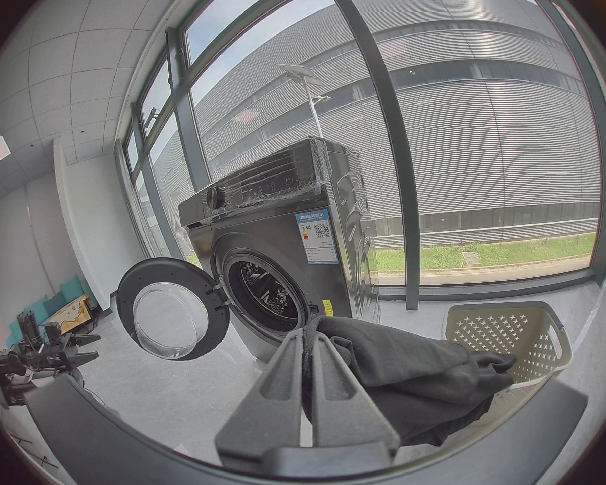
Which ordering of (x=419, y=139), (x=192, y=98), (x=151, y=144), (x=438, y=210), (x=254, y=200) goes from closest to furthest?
(x=254, y=200) → (x=419, y=139) → (x=438, y=210) → (x=192, y=98) → (x=151, y=144)

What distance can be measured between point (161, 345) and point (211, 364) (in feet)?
1.470

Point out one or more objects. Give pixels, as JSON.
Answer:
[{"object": "dark cloth", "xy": [411, 378]}]

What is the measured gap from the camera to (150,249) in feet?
9.034

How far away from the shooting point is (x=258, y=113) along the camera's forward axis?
0.955 metres

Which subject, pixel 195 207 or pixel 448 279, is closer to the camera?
pixel 195 207

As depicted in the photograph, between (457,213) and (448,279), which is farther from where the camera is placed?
(448,279)

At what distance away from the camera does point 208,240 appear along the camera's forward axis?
1.757ft

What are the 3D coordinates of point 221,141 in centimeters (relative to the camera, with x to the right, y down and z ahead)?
(-64.5, -79.4, 119.1)

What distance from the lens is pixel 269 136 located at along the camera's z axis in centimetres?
98.7

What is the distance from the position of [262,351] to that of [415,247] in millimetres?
833

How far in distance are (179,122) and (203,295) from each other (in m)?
1.509

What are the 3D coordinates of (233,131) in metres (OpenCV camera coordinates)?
(-0.511, -0.811, 1.101)

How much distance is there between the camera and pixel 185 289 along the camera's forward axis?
1.791ft

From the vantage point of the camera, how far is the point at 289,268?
407 mm

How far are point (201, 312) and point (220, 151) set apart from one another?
1.220 meters

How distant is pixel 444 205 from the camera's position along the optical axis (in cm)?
67.8

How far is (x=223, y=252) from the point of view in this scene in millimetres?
527
